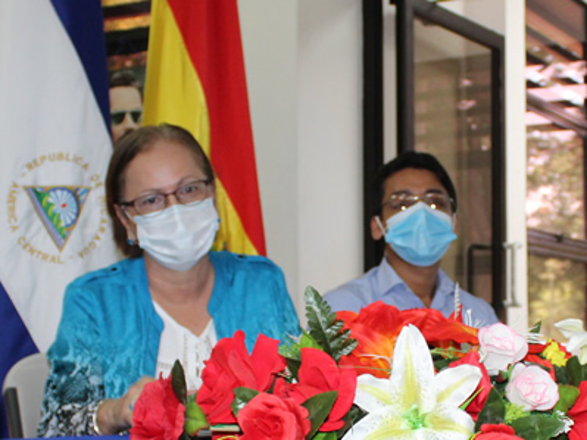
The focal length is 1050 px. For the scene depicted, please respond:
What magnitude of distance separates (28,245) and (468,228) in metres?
2.34

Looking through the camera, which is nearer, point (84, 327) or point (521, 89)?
point (84, 327)

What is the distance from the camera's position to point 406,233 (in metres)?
2.64

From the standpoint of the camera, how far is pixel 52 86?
3.11 metres

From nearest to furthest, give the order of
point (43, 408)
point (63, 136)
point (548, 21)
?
point (43, 408)
point (63, 136)
point (548, 21)

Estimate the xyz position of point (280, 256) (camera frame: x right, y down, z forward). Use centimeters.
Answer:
(-4, 13, 375)

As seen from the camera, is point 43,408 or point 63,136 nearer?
point 43,408

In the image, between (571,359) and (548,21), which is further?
(548,21)

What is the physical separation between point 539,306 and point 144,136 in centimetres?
460

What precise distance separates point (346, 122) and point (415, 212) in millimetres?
1450

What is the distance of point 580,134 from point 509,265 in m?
2.30

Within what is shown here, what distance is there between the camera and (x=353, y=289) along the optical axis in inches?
105

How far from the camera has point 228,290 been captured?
2.17 metres

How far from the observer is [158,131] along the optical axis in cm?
217

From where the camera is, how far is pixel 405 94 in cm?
414

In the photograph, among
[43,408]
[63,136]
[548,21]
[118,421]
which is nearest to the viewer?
[118,421]

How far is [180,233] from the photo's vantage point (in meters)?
2.05

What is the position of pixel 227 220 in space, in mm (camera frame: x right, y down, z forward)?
(-194, 2, 3174)

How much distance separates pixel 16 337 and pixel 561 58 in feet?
14.7

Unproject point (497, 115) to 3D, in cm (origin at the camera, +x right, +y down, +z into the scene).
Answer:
(94, -48, 477)

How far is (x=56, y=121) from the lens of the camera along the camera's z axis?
309cm

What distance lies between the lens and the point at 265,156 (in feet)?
12.5

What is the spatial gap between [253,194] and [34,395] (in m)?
1.31
